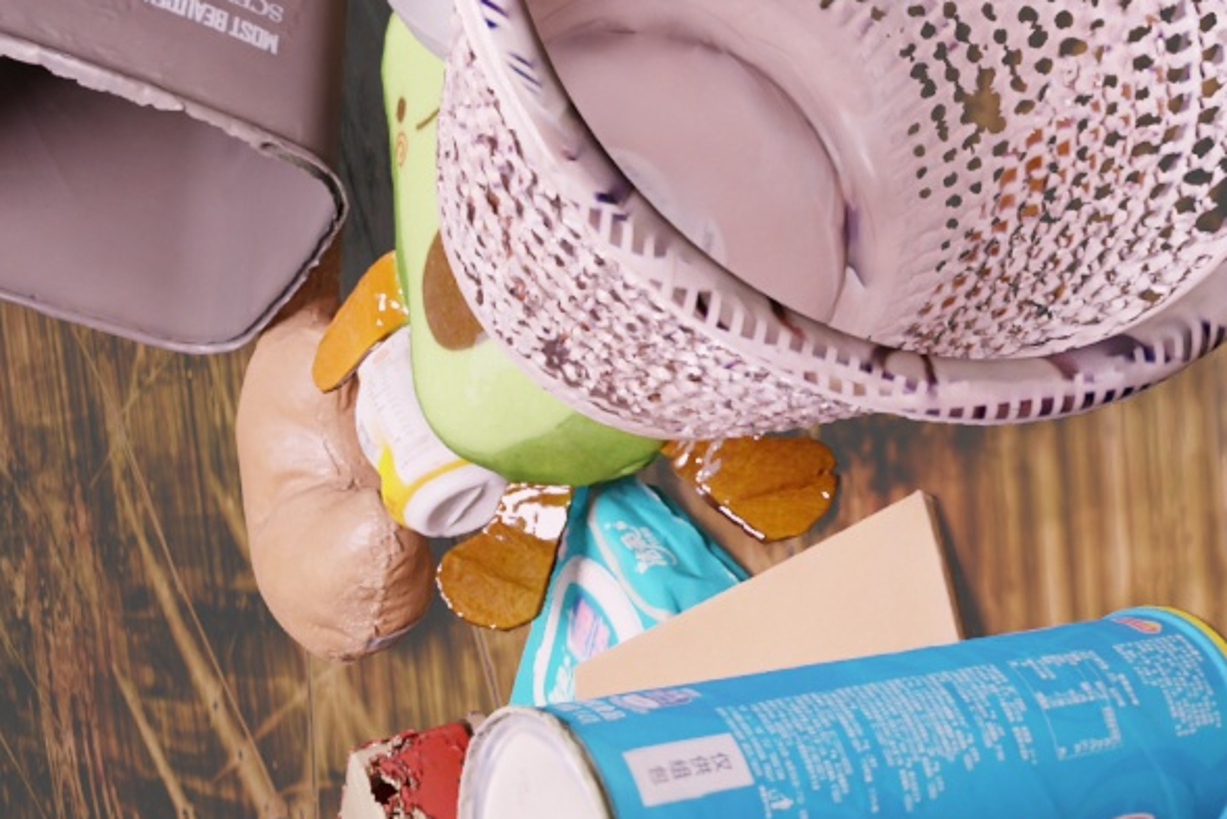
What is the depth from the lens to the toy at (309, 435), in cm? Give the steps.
Edge pixels: (285, 309), (388, 647)
True size across the view ≈ 17.1 cm
Size in the image = √((388 - 285)² + (647 - 309)²) = 353 px
Focal length ≈ 1910 px
Depth = focal length · true size / size in the image = 1910 · 17.1 / 353 = 92.5 cm
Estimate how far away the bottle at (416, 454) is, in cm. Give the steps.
Edge pixels: (371, 349), (485, 527)
True size across the view ≈ 9.2 cm
Size in the image = √((485 - 371)² + (527 - 349)²) = 211 px
Depth = focal length · true size / size in the image = 1910 · 9.2 / 211 = 83.3 cm
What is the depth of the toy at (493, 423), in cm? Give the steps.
Edge pixels: (379, 56), (832, 505)
True size across the view ≈ 22.6 cm
Size in the image = √((832 - 379)² + (505 - 56)²) = 638 px
Depth = focal length · true size / size in the image = 1910 · 22.6 / 638 = 67.7 cm
